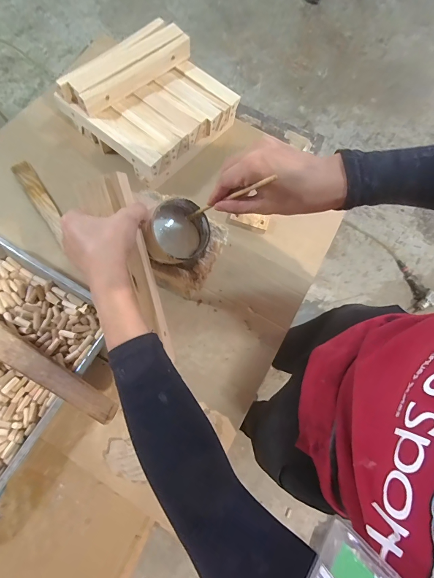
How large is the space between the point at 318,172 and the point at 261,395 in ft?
3.908

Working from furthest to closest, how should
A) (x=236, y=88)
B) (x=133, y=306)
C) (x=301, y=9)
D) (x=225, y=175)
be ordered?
(x=301, y=9) > (x=236, y=88) > (x=225, y=175) > (x=133, y=306)

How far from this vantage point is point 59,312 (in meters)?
0.562

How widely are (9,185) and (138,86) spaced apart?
328 mm

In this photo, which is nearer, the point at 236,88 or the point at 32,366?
the point at 32,366

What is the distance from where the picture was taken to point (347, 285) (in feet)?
4.912

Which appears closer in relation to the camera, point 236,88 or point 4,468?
point 4,468

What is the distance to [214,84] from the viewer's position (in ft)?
2.164

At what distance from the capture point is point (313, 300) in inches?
57.17

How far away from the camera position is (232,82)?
1.864 metres

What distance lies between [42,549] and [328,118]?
208.7 cm

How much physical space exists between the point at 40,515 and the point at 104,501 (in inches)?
4.02

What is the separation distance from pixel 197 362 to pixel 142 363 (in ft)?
0.990

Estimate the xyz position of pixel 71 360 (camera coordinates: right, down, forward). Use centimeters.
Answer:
(-24.8, 12.2, 53.9)

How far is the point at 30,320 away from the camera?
557 millimetres

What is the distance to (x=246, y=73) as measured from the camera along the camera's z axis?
1839 mm

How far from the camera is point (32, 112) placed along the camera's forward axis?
0.704 metres

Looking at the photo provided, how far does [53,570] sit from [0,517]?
11.5 centimetres

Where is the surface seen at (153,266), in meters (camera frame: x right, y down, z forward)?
(-0.090, -0.032, 0.449)

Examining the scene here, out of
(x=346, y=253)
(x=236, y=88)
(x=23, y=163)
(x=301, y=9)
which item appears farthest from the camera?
(x=301, y=9)

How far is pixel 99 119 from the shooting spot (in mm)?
615

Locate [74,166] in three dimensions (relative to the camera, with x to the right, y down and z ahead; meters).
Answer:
(-0.299, -0.256, 0.661)

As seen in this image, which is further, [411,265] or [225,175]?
[411,265]
